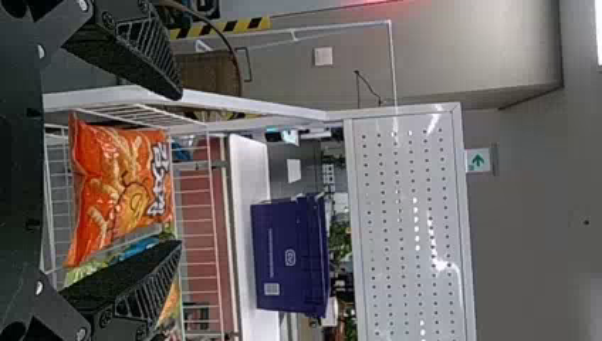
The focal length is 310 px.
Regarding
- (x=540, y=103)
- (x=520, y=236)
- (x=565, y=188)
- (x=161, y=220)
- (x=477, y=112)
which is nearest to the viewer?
(x=161, y=220)

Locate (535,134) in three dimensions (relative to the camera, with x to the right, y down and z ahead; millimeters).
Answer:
(1741, -259, 2256)

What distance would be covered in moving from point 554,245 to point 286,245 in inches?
78.29

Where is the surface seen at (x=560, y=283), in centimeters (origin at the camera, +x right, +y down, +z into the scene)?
(178.6, 78.8, 210.0)

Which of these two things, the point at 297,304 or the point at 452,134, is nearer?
the point at 452,134

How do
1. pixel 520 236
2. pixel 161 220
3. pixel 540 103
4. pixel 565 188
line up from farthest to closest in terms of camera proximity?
pixel 520 236 > pixel 540 103 > pixel 565 188 > pixel 161 220

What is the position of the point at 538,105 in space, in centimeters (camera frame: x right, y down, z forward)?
(172.8, -46.1, 221.3)

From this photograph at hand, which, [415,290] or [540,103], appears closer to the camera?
[415,290]

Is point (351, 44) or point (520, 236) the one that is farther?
point (520, 236)

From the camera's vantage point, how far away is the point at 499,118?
277.0cm

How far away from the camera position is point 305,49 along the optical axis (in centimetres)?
221.2

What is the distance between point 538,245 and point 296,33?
2412 millimetres

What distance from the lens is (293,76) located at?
7.330ft

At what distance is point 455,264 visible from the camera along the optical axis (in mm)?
502

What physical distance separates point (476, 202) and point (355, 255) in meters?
2.965

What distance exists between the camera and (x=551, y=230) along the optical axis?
2156 millimetres

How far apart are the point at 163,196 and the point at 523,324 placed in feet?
10.629

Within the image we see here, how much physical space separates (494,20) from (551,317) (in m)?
2.137

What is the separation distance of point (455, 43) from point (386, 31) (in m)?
0.456

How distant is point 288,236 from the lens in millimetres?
1405

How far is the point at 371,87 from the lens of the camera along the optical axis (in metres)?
2.129

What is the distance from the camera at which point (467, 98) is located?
2262 mm

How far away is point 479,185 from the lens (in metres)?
2.959
